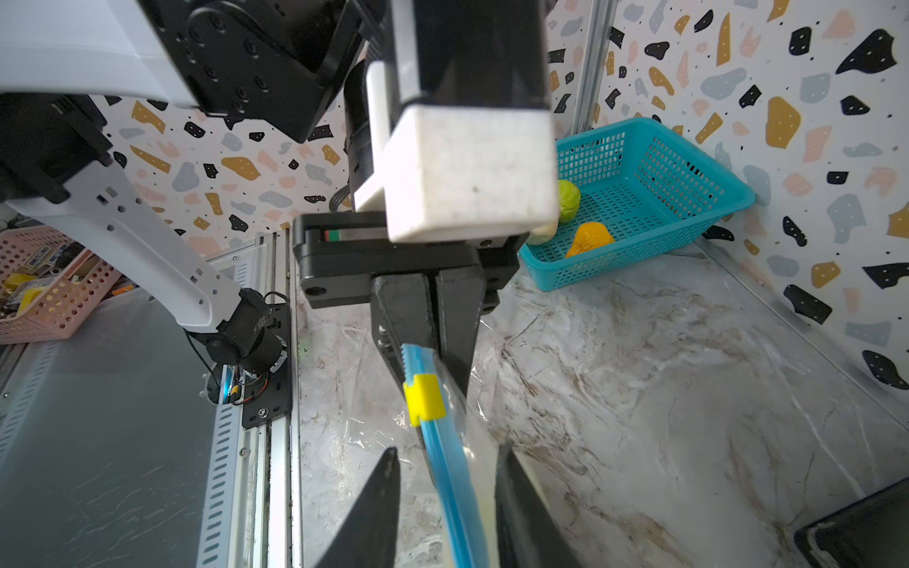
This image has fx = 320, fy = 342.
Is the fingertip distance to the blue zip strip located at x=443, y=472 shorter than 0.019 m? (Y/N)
Y
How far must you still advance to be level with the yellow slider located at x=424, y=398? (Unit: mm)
18
